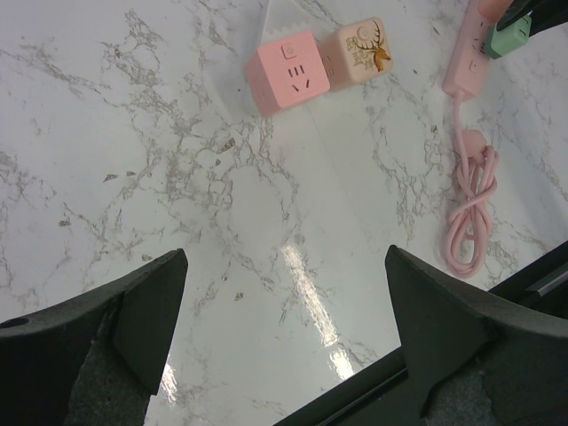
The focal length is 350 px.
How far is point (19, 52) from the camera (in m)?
0.354
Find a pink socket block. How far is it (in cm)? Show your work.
Location: (285, 71)
Opposite edges: (251, 85), (321, 62)
Size in the image = √((321 - 251)² + (85 - 62)²) = 74 px
True size ≈ 7.5 cm
Distance from the camera = focal length · true size / size in the image = 350 · 7.5 / 74 = 35.5 cm
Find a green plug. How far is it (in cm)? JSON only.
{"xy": [508, 40], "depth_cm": 43.3}
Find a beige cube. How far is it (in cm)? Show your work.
Location: (356, 52)
Opposite edges: (347, 26), (364, 82)
Size in the image = √((364 - 347)² + (82 - 26)²) = 59 px
True size ≈ 5.6 cm
Distance from the camera = focal length · true size / size in the image = 350 · 5.6 / 59 = 33.2 cm
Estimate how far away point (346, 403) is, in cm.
39.1
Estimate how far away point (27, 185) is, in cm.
33.8
